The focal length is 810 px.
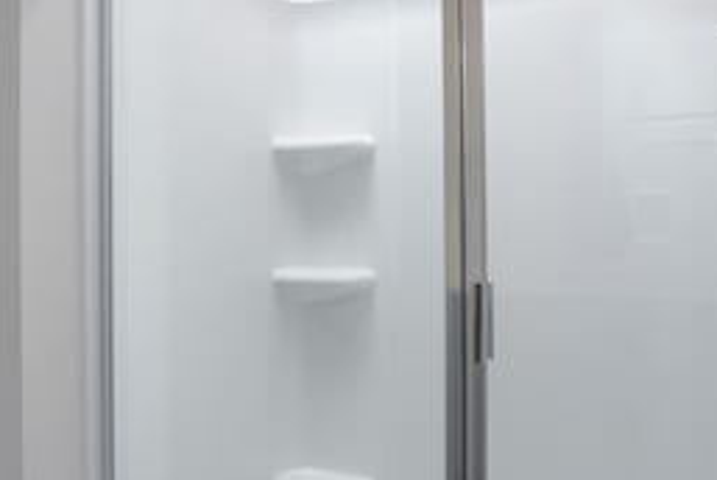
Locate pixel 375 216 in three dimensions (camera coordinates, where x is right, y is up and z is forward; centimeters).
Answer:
(3, 7, 230)

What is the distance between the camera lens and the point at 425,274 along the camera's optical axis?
222 centimetres

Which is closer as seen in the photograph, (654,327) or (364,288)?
(654,327)

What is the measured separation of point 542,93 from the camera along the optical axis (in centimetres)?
197

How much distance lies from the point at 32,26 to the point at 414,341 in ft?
4.17

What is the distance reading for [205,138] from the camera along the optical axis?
208 cm

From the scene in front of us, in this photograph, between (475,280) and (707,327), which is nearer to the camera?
(475,280)

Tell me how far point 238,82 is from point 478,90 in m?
0.90

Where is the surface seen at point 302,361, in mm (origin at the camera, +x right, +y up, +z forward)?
(-175, -350, 2363)

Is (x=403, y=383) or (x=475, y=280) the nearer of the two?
(x=475, y=280)

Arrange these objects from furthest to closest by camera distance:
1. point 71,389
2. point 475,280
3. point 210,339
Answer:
1. point 210,339
2. point 71,389
3. point 475,280

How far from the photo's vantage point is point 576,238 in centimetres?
197

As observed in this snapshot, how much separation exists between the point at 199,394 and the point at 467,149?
3.34 feet

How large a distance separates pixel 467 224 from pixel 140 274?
2.74ft

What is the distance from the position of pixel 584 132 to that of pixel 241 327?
100 cm

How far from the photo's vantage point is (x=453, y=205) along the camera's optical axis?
145 cm

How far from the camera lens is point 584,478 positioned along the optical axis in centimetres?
202

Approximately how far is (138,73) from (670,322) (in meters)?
1.35

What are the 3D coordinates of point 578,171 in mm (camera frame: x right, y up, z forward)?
(492, 161, 1953)

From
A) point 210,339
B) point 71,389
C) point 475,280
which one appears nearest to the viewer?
point 475,280

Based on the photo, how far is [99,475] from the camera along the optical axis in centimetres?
178

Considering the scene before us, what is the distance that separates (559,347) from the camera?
2.01 m

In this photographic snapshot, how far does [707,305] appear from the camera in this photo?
190 cm
